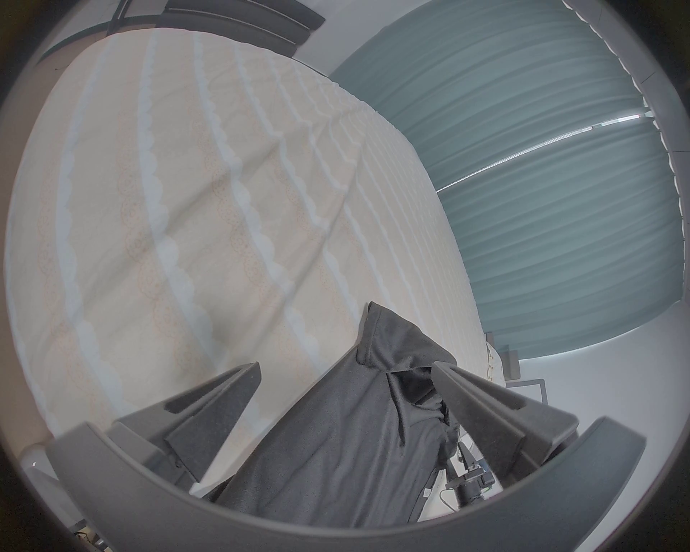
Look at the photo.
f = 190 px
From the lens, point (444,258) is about 25.2 inches away.
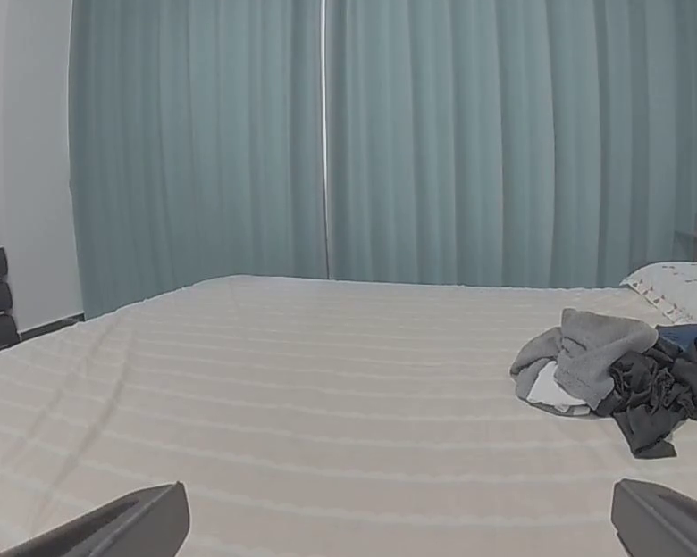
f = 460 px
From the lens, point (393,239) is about 79.0 inches away.
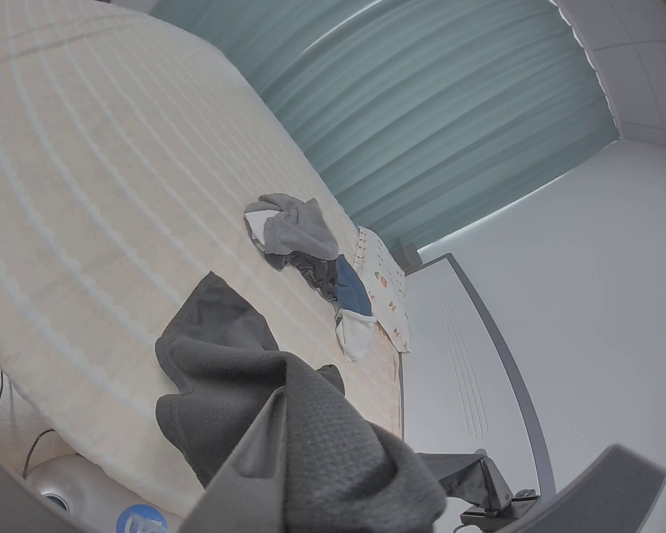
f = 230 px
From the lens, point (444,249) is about 61.3 inches away.
